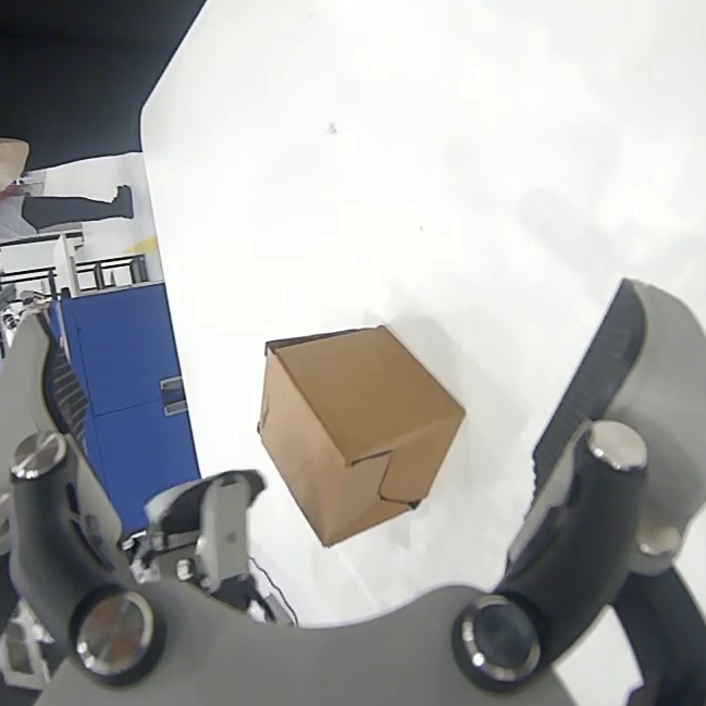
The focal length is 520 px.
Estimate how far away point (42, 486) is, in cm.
7.6
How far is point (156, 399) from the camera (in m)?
1.373
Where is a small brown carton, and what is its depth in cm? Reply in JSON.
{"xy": [359, 430], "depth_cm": 26.2}
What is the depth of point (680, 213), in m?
0.180
